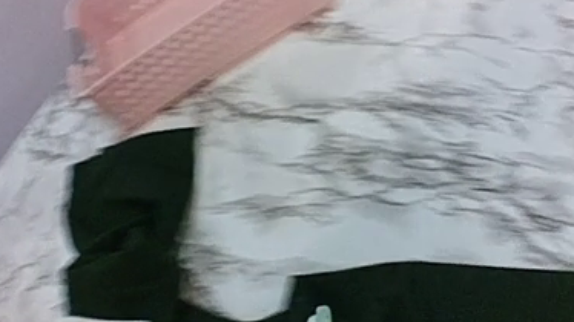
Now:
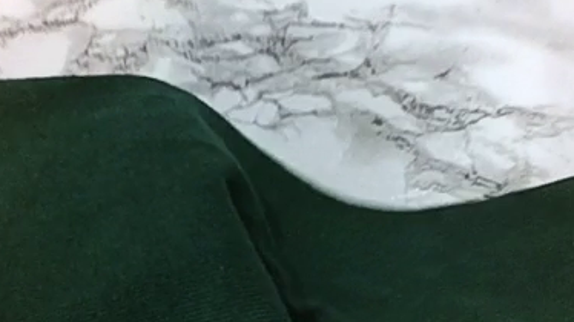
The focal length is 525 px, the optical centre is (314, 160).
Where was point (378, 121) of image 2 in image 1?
[507, 220]
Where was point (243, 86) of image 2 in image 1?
[430, 187]
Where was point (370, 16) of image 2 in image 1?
[511, 156]
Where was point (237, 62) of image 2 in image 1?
[427, 171]
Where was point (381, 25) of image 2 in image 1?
[517, 163]
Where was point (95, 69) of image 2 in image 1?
[332, 157]
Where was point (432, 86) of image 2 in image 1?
[540, 204]
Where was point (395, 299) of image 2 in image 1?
[502, 317]
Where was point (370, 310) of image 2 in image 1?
[488, 321]
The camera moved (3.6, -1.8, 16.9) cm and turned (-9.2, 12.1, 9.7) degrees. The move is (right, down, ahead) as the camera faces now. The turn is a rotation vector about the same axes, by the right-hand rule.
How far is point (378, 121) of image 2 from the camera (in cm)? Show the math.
Match in image 1: (507, 220)
Lens distortion: too large to triangulate
Depth ~ 22.5 cm
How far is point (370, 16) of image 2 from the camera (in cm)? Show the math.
Match in image 1: (511, 156)
Lens distortion: too large to triangulate
Depth ~ 24.2 cm
